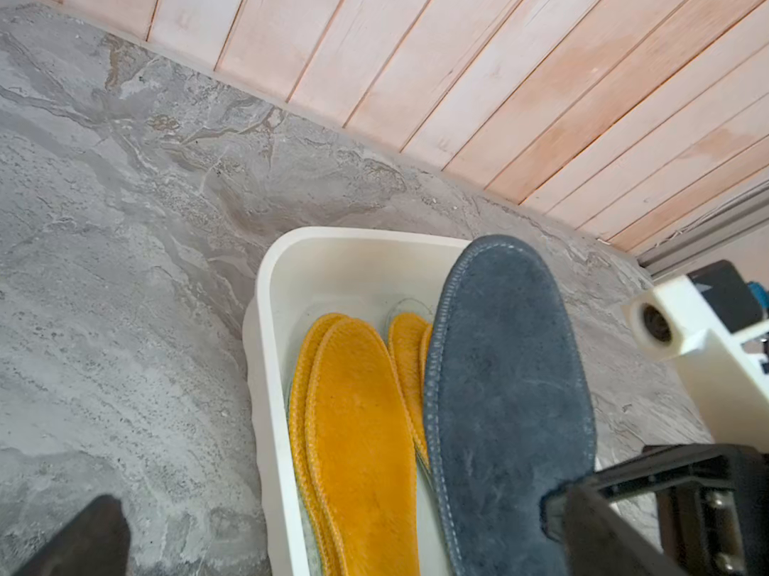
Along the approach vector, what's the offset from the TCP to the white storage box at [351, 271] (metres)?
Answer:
~0.25 m
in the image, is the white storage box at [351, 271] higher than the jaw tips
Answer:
yes
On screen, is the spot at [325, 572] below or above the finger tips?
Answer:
below
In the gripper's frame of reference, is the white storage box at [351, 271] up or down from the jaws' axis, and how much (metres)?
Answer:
down: 0.09 m
